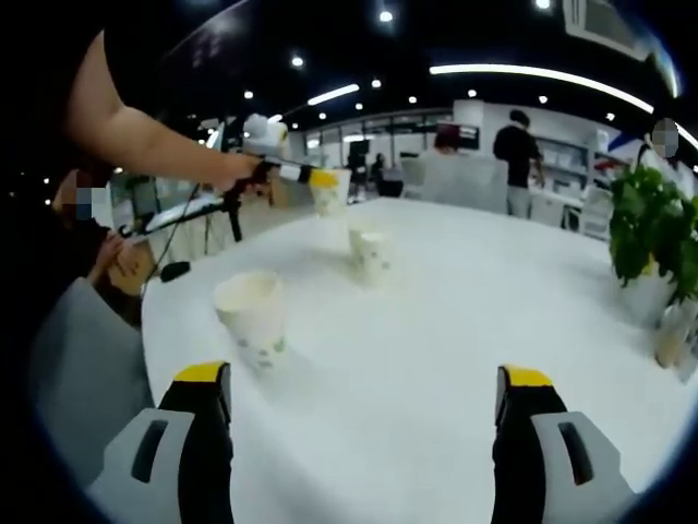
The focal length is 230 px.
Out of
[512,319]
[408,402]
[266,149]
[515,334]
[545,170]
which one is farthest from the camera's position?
[545,170]

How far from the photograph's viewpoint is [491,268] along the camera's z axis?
43.3cm

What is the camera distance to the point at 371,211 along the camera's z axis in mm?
966

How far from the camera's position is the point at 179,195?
4349mm

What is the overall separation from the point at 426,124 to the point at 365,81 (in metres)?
1.90

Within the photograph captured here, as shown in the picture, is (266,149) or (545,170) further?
(545,170)

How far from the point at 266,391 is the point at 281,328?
2.91 inches

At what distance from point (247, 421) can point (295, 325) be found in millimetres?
159

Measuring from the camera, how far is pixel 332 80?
3380mm

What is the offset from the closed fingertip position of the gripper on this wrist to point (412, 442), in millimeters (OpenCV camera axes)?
(34, 97, 24)

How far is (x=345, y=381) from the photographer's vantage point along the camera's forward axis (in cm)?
22.2

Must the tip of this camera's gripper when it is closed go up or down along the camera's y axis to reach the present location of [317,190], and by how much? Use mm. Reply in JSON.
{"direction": "up", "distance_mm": 188}

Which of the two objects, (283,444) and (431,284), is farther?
(431,284)

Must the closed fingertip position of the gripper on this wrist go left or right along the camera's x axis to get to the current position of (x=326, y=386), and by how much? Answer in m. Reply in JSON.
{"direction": "left", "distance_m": 0.045}

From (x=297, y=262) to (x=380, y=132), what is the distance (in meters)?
5.67

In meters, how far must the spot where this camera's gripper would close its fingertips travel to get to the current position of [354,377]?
0.12

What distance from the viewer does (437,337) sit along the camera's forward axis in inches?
10.71

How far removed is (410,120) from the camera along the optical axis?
477.4cm

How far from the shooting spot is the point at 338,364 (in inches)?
9.63

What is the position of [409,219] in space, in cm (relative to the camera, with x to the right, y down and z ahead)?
(17.9, -16.2, 80.4)

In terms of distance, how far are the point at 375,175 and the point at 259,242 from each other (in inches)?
187.87

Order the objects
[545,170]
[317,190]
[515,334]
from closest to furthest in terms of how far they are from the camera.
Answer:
[515,334], [317,190], [545,170]

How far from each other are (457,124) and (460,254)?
9.026 feet

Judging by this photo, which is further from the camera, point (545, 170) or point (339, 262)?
point (545, 170)

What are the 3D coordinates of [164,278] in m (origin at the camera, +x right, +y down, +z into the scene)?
(-0.515, 0.036, 0.446)

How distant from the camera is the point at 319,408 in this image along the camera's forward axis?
7.47 inches

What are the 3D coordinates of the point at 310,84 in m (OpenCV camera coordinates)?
(-0.970, -3.558, 3.448)
